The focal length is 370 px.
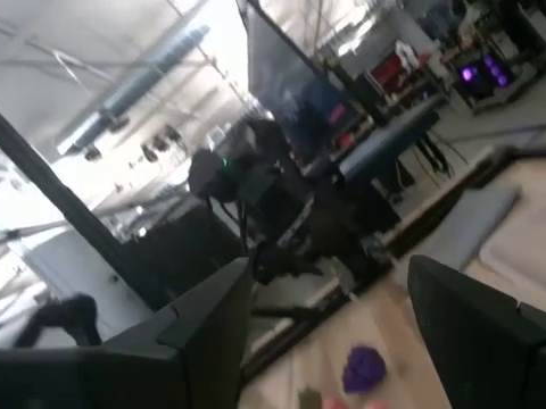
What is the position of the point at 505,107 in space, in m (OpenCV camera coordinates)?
(2.665, -1.114, 4.062)

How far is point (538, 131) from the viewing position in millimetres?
2946

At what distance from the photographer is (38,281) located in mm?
4060

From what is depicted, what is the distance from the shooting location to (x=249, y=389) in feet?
2.467

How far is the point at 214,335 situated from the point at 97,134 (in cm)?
419.4

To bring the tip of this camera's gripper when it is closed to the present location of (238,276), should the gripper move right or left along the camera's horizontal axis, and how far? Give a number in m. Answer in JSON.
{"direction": "left", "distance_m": 0.026}

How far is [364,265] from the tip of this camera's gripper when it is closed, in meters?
0.660

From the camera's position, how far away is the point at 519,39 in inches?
164.09

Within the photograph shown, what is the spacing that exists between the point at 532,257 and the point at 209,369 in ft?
1.631

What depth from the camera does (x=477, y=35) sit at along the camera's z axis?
13.898ft

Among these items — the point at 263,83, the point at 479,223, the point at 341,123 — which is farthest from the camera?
the point at 263,83

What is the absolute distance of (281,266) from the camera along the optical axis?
0.480 metres

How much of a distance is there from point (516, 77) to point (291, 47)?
168.33 inches

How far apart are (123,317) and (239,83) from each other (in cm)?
299.8

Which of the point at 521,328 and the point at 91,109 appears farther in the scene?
the point at 91,109

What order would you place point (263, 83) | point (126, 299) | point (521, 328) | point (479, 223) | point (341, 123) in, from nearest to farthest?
point (521, 328)
point (479, 223)
point (341, 123)
point (263, 83)
point (126, 299)

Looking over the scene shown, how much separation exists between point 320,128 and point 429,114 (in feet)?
1.151

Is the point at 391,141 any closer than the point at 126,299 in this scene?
Yes

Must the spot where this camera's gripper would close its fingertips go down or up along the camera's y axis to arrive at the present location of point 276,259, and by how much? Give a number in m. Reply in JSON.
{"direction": "down", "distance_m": 0.051}

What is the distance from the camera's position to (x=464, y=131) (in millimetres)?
4428

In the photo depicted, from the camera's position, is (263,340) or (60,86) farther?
(60,86)

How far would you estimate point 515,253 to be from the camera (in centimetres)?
46.6

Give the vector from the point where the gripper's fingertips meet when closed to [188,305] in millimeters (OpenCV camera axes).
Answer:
(-35, 1, -32)

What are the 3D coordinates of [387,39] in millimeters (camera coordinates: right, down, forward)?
(1449, -2093, 4597)

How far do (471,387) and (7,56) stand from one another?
3.583 meters

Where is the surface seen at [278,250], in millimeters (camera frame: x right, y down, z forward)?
(7, 58, 468)

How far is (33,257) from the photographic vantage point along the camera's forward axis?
12.249 ft
